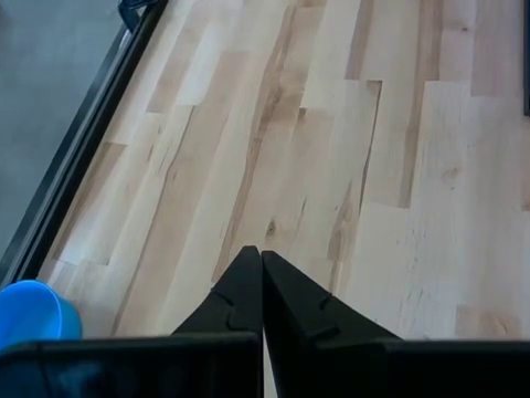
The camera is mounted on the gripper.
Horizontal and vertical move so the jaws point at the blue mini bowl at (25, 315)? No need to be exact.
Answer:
left 246 mm, then down 204 mm
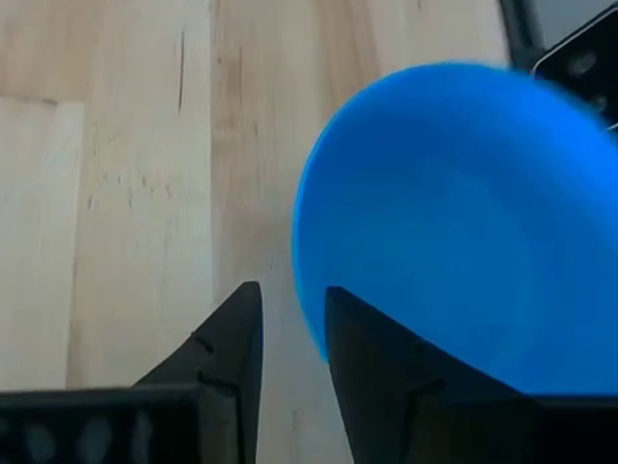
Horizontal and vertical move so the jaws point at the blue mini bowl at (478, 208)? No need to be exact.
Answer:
right 76 mm, then up 5 mm
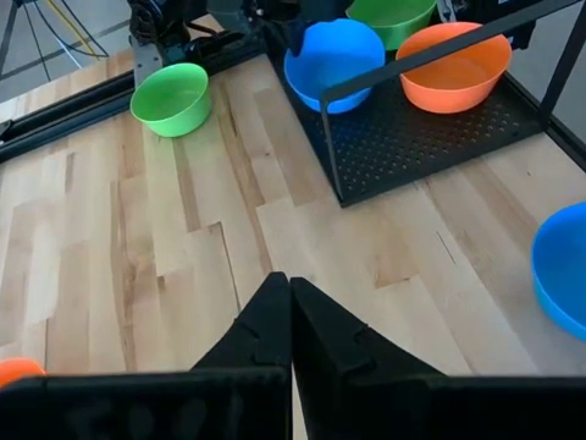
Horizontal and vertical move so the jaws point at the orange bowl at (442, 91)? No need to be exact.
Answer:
right 191 mm, then up 45 mm
